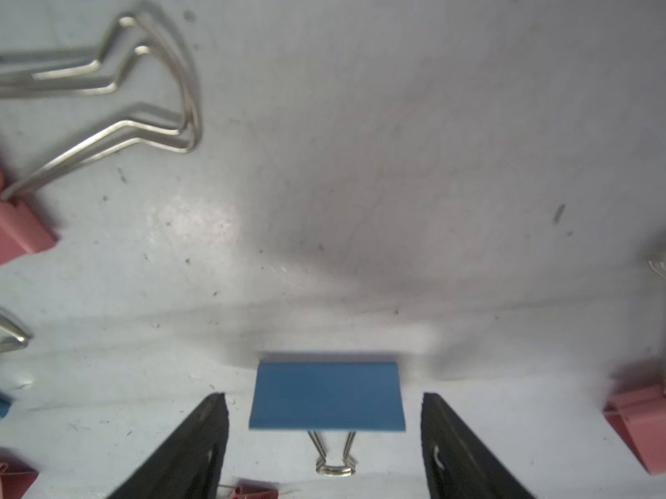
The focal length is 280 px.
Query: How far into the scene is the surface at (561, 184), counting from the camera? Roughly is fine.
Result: Close to 0.06 metres.
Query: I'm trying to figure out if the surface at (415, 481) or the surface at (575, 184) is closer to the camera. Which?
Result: The surface at (575, 184) is closer to the camera.
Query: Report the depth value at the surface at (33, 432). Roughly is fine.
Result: 0.13 metres, roughly.
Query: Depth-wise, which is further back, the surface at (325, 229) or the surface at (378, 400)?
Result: The farther one is the surface at (378, 400).
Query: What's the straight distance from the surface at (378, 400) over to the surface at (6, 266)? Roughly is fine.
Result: About 0.12 metres.
